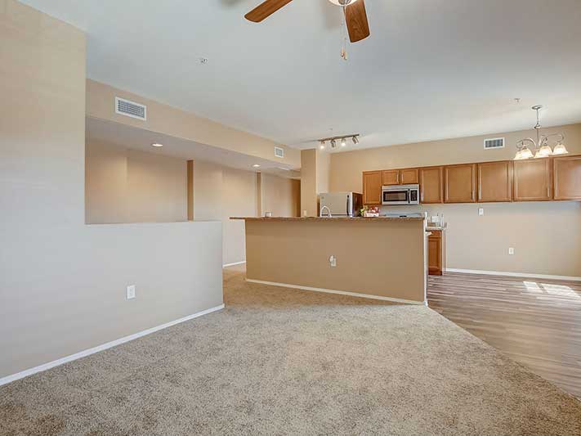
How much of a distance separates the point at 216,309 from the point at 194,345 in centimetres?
105

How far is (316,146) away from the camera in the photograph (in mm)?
6825

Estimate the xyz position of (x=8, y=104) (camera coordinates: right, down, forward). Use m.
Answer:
(-2.02, -0.82, 2.31)

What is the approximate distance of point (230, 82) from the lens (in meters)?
3.63

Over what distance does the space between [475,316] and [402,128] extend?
3.40m

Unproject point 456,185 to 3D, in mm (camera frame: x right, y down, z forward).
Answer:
(3250, -638, 6010)

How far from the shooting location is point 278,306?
3.97m

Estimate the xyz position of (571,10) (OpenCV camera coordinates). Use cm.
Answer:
(214, -157, 231)

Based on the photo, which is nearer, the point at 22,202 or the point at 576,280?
the point at 22,202

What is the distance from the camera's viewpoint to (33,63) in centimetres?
244

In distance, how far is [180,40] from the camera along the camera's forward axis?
2.78m

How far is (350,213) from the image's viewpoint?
6.67 metres

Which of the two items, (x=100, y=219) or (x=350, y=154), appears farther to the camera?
(x=350, y=154)

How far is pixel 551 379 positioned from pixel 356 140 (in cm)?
485

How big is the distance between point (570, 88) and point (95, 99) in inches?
223

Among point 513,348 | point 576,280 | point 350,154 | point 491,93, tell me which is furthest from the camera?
point 350,154

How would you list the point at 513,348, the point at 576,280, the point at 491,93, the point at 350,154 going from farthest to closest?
the point at 350,154
the point at 576,280
the point at 491,93
the point at 513,348

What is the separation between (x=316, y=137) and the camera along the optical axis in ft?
20.2

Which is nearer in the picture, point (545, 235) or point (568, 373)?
point (568, 373)

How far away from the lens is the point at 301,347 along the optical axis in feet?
8.93

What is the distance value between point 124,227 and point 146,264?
43 centimetres

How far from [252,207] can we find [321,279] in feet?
13.4

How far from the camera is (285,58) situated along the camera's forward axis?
3.09 meters
